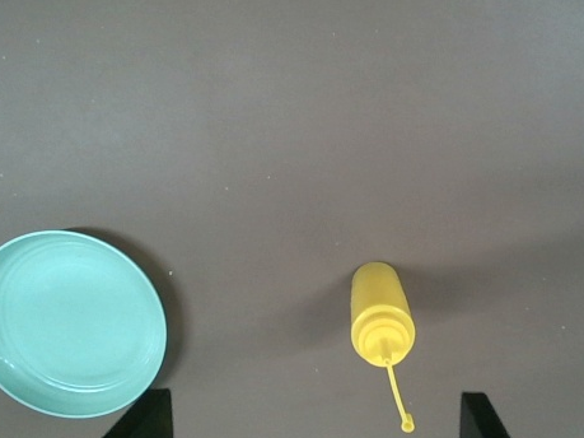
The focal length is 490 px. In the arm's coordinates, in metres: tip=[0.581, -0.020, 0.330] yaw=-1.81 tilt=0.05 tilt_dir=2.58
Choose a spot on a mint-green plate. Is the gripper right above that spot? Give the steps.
Mint-green plate: pixel (65, 320)
Spot straight below the gripper: (343, 230)
Gap right in the image: about -0.290 m
Gap up in the image: about -0.091 m
Image right, in the arm's axes = (cos(yaw), sin(yaw)) = (cos(-1.81), sin(-1.81)) = (-0.237, -0.972)
Image up, in the arm's axes = (-sin(yaw), cos(yaw)) = (0.972, -0.237)
Move = gap right * image right + gap up * image up = -0.290 * (-0.237, -0.972) + (-0.091) * (0.972, -0.237) = (-0.020, 0.303) m
New position = tip + move = (0.581, -0.020) + (-0.020, 0.303) = (0.561, 0.283) m
Distance to move = sqrt((-0.020)^2 + 0.303^2) = 0.304 m
Lined up (within 0.02 m)? 0.304 >= 0.02, so no
